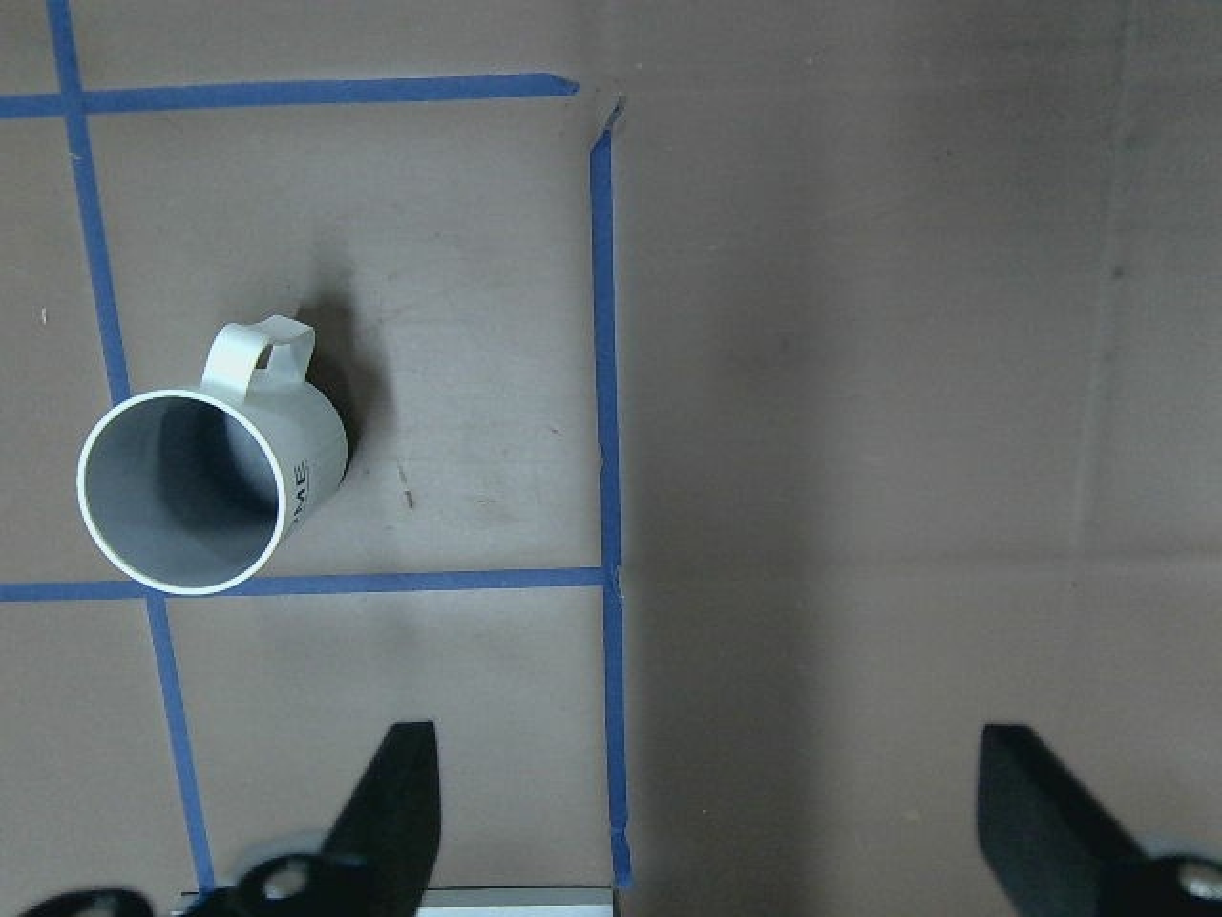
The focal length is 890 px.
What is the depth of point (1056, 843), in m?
0.111
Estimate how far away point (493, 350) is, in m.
0.433
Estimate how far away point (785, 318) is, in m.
0.429
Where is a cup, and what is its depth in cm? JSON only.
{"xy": [201, 476], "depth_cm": 43.6}
